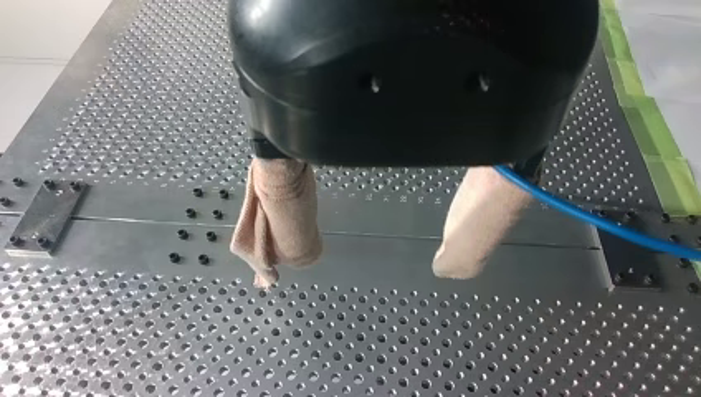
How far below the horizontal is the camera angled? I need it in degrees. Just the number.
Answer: 49
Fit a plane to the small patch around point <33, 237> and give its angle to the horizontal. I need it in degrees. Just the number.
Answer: 1
